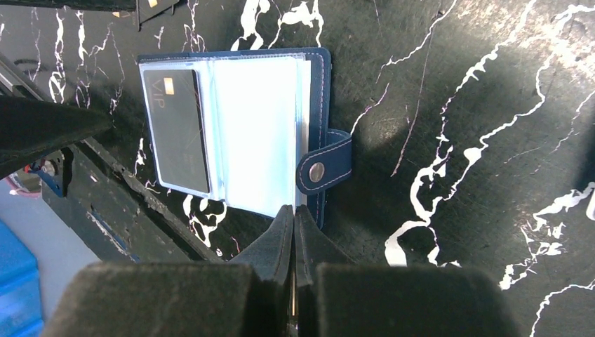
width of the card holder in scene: 10.0 centimetres
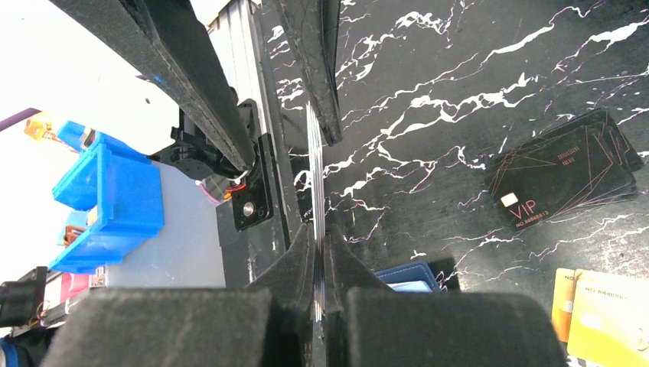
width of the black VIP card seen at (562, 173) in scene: 6.0 centimetres
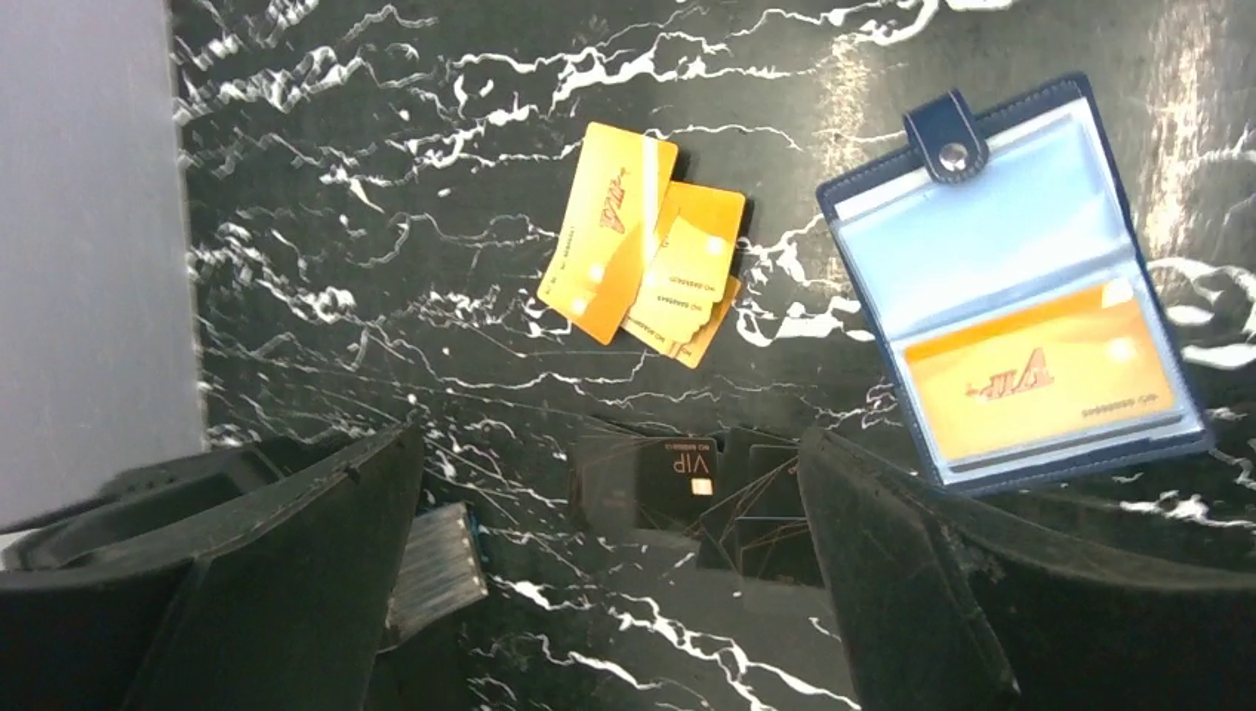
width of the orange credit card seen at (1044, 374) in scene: 5.4 centimetres
